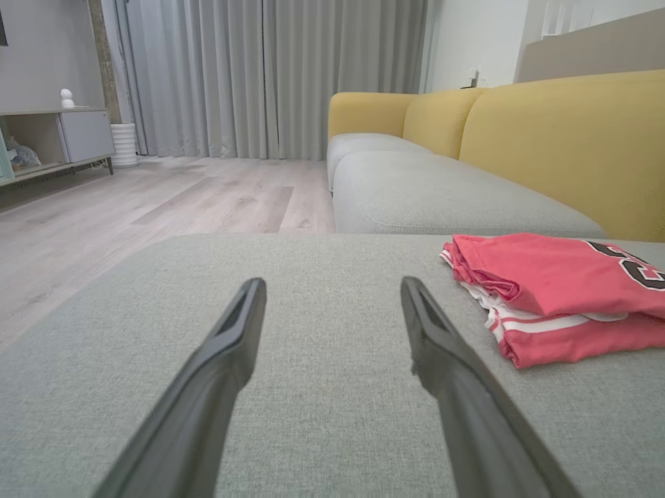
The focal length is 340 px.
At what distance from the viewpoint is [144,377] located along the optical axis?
0.759 feet

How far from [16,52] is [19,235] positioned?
148.7 cm

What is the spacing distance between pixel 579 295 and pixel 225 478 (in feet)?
0.943

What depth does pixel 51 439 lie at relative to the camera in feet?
0.618

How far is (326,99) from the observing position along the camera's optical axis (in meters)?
3.544

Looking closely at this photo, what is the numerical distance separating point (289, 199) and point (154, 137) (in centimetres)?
234.0

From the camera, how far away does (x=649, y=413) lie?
207 millimetres

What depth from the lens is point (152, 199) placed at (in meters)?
2.050

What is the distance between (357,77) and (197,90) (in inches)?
63.80

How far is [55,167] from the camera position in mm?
2090

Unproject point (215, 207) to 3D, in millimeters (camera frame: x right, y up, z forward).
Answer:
(-668, 238, 1931)

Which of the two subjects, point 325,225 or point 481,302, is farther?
point 325,225

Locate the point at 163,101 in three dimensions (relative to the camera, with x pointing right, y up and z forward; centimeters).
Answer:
(-173.3, 151.6, 347.5)

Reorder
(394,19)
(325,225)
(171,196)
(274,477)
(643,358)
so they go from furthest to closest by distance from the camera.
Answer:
(394,19) → (171,196) → (325,225) → (643,358) → (274,477)

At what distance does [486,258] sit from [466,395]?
0.297 m

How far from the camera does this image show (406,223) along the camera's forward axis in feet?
2.264

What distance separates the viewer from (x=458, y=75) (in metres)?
2.479

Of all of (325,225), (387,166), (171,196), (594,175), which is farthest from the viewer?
(171,196)

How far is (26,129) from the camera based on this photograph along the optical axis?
82.13 inches

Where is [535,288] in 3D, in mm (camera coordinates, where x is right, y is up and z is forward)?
(174, -34, 284)

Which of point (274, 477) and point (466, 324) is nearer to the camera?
point (274, 477)

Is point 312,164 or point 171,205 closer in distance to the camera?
point 171,205

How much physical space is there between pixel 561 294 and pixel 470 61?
252.3 centimetres
